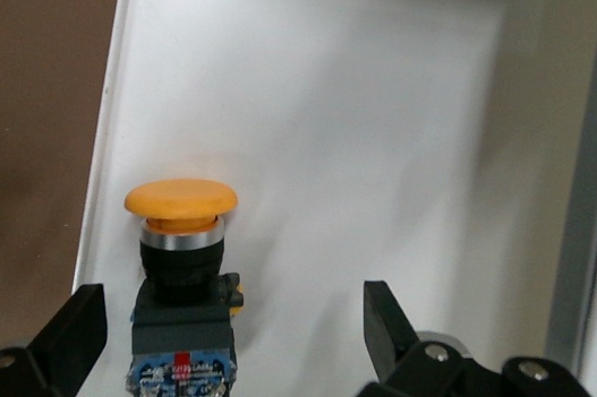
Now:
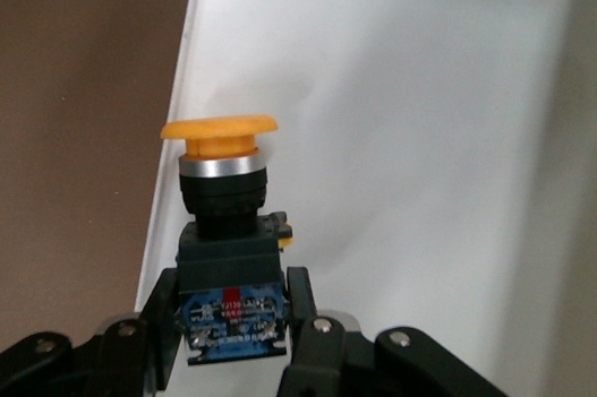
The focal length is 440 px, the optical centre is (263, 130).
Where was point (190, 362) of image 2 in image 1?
out of view
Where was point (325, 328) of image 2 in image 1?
on the gripper
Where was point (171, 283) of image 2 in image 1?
on the gripper
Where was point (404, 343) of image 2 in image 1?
on the gripper
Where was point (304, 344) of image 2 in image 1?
on the gripper
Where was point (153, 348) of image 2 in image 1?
on the gripper
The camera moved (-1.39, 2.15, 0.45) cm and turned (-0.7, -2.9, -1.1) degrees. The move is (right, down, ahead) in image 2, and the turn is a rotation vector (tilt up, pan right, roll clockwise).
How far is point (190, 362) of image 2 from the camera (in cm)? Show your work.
Same point in image 1: out of view, so can't triangulate
Estimated depth: about 13.9 cm
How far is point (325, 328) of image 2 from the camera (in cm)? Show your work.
Same point in image 1: it moves with the camera, so can't triangulate
Estimated depth: about 11.4 cm
